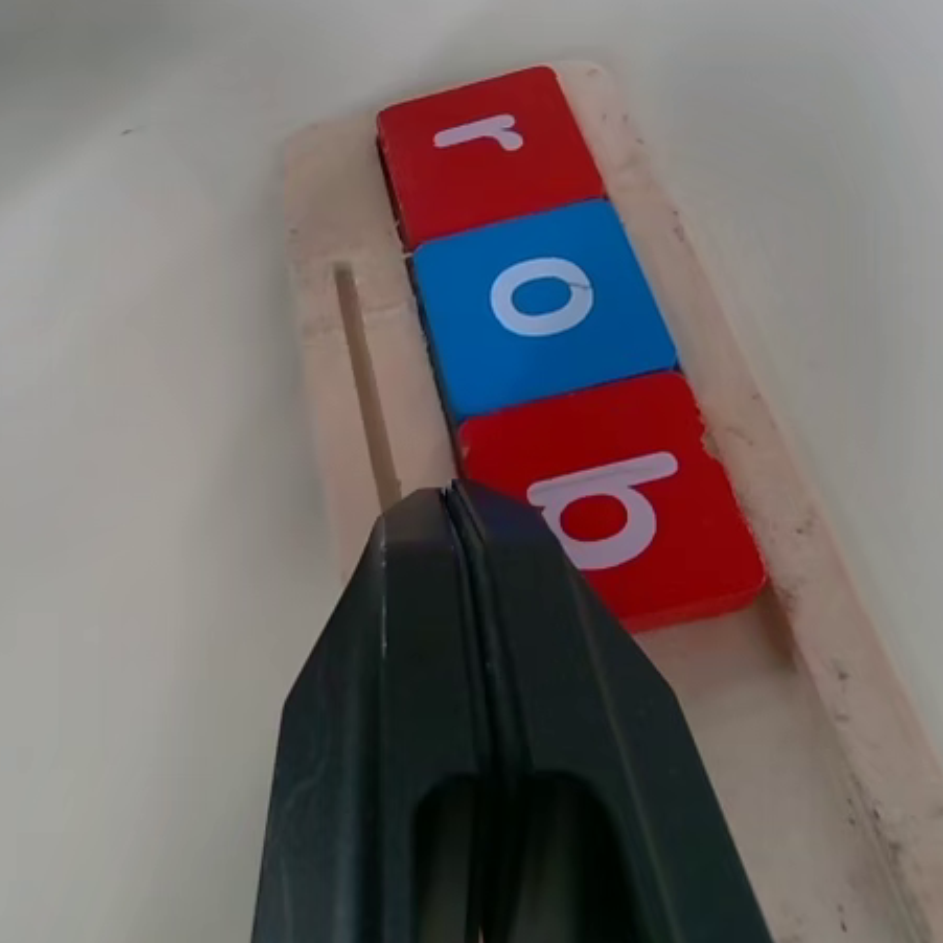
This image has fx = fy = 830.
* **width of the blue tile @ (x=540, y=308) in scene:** 3.1 cm
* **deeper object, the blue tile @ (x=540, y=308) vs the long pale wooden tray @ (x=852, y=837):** The blue tile
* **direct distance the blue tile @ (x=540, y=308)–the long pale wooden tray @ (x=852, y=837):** 7.3 cm
